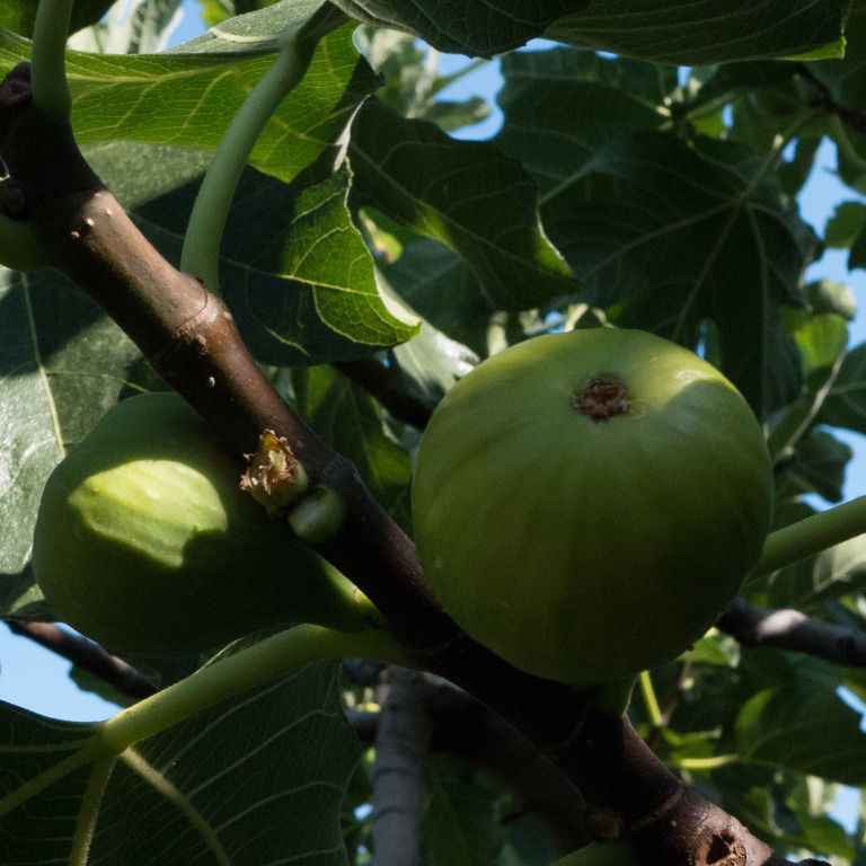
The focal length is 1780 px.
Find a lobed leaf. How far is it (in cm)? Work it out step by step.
Position in the image: (459, 203)
Edges: (355, 120), (574, 291)
Apparent size = sqrt((574 - 355)**2 + (291 - 120)**2) = 278 px
Actual size ~ 5.8 cm
Depth = focal length * actual size / apparent size = 1780 * 5.8 / 278 = 37.1 cm
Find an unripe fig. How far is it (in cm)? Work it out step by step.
Position in the image: (589, 501)
Edges: (436, 595), (748, 406)
Apparent size = sqrt((748 - 436)**2 + (595 - 406)**2) = 365 px
Actual size ~ 4.7 cm
Depth = focal length * actual size / apparent size = 1780 * 4.7 / 365 = 22.9 cm
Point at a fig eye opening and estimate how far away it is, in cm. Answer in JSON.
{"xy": [601, 397], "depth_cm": 23.5}
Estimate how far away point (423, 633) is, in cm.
25.3
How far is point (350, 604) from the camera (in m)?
0.26
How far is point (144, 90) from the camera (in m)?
0.31
